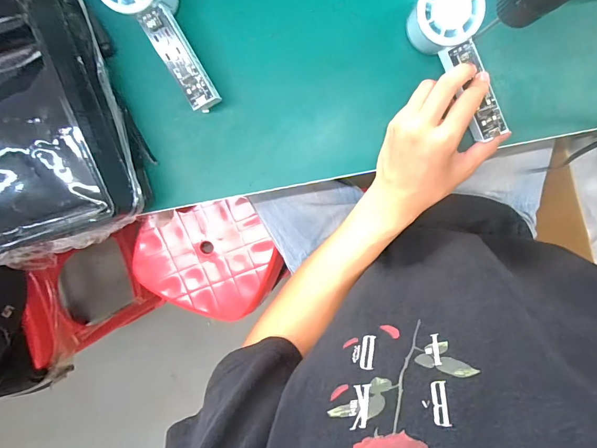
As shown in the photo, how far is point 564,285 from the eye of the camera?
0.301 metres

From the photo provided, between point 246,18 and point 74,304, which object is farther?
point 74,304

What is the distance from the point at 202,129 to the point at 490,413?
0.355m

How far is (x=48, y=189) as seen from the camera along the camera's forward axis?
38.1cm

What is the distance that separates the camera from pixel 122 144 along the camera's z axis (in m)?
0.374

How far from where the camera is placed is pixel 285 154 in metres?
0.388

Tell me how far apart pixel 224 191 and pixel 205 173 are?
0.028 m

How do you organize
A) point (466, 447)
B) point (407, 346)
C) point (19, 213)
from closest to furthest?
point (466, 447)
point (407, 346)
point (19, 213)

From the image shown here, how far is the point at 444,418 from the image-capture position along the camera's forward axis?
0.198m

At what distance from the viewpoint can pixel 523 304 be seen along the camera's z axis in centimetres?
27.4

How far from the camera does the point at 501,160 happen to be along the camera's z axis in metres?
0.535

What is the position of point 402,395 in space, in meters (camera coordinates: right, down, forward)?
(0.063, 0.102, 0.220)

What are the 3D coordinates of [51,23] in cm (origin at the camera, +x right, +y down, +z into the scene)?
(-21.8, -17.9, 33.1)

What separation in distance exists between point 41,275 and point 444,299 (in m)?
0.852

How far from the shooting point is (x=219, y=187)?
1.310 feet

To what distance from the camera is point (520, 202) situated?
537 mm

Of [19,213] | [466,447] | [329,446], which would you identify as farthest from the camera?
[19,213]

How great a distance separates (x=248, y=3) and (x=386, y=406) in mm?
382

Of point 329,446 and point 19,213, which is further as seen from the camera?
point 19,213

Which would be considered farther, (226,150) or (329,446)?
(226,150)

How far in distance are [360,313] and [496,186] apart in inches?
14.57

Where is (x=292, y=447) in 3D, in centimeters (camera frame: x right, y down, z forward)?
(-0.2, 13.4, 22.9)

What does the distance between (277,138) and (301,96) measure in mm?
51
